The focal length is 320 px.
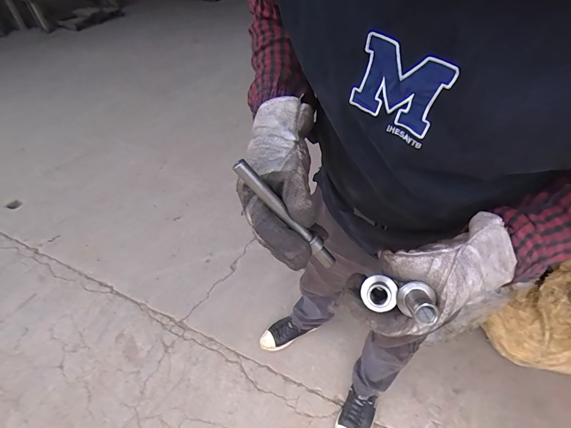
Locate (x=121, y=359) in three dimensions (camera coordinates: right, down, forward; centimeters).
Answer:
(-69.3, 61.5, 133.6)

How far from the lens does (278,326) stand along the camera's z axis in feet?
4.278

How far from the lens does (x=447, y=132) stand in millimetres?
256

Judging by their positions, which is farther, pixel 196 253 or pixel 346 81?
pixel 196 253

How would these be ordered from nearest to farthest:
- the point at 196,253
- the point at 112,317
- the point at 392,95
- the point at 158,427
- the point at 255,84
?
1. the point at 392,95
2. the point at 255,84
3. the point at 158,427
4. the point at 112,317
5. the point at 196,253

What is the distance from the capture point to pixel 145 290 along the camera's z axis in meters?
1.525

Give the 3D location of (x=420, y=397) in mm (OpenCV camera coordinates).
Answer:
(495, 672, 1157)

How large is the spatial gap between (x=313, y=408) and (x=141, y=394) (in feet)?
2.177

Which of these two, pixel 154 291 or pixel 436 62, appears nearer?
pixel 436 62

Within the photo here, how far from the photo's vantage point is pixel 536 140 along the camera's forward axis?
230 mm

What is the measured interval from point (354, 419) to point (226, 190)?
1.513m

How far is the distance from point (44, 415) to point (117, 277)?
23.65 inches

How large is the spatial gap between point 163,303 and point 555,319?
156.3 centimetres

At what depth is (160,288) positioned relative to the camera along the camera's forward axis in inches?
60.64

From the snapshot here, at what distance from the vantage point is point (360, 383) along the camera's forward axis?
3.522 feet

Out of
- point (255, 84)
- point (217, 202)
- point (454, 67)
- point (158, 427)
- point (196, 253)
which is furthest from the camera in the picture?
point (217, 202)

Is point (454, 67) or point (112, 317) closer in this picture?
point (454, 67)

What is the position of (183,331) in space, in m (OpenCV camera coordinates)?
(-0.442, 0.514, 1.373)

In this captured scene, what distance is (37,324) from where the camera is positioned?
147.2cm

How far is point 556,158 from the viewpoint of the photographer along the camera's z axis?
235mm

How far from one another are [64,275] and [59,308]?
0.185 m

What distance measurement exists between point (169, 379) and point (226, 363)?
230 millimetres

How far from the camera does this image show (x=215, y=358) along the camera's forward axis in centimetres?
126.5
